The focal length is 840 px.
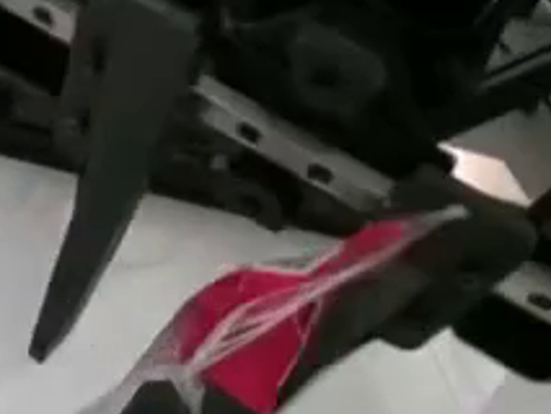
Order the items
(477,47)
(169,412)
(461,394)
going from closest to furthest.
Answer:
(169,412) < (477,47) < (461,394)

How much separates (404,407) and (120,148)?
24.7cm

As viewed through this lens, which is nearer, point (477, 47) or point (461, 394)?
point (477, 47)

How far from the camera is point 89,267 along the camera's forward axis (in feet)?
0.566

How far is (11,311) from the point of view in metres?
0.337

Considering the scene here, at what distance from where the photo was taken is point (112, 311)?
1.190 ft

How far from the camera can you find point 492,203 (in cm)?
19.1

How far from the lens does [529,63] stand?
464mm

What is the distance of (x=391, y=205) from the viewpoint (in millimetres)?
197

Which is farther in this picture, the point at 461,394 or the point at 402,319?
the point at 461,394

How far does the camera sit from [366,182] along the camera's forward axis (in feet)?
0.686

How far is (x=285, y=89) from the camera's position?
0.207 meters

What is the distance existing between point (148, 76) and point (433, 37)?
6.4 centimetres

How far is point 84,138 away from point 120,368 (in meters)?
0.153

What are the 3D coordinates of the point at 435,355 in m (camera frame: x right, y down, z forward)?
(0.076, 0.073, 0.429)

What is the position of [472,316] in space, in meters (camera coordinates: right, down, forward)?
(0.050, 0.029, 0.232)

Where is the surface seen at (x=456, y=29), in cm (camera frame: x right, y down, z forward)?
(3.8, -3.8, 19.8)

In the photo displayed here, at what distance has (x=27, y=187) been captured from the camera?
1.356 feet

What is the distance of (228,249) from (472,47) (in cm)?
25.2

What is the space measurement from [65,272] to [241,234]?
28.4 cm

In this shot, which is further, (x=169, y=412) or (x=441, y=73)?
(x=441, y=73)

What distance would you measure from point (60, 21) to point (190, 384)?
0.429 feet

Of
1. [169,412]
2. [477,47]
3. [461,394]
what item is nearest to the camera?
[169,412]
